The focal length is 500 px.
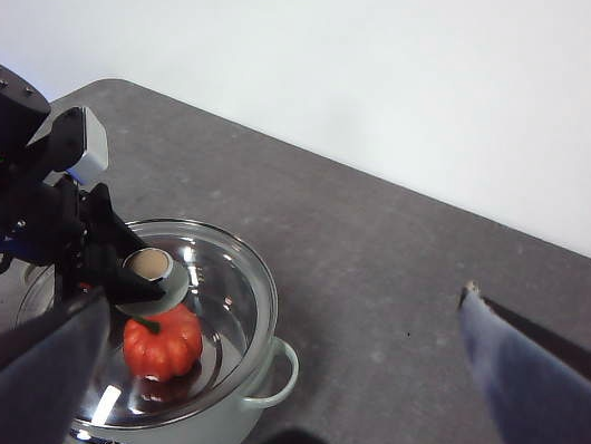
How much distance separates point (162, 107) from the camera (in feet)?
3.334

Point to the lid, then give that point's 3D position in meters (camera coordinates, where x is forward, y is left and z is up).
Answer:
(222, 273), at (0.562, 0.082, -0.058)

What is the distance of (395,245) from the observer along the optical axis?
0.776 metres

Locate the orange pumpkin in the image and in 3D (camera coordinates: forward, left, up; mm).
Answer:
(163, 345), at (492, 129, -120)

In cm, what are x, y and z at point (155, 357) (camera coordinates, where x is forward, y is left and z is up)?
(48.9, 13.5, -13.1)

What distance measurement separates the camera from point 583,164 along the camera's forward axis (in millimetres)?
720

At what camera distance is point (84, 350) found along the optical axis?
11.2cm

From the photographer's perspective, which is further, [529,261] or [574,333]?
[529,261]

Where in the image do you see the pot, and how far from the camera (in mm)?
(200, 428), 431 mm

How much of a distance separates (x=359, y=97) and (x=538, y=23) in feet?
0.928

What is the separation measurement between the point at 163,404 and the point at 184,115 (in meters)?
0.637

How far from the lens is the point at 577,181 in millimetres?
739

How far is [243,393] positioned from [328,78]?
0.566 metres

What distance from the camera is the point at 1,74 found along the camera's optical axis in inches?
12.59

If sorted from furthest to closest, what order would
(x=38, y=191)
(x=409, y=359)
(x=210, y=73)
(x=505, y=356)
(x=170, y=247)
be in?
(x=210, y=73) > (x=409, y=359) > (x=170, y=247) > (x=38, y=191) > (x=505, y=356)

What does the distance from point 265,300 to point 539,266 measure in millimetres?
473

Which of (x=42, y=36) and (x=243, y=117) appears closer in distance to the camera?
(x=243, y=117)

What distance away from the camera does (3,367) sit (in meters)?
0.086

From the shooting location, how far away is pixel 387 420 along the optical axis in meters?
0.572

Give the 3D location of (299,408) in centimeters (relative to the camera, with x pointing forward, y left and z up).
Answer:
(57.1, -0.4, -20.8)
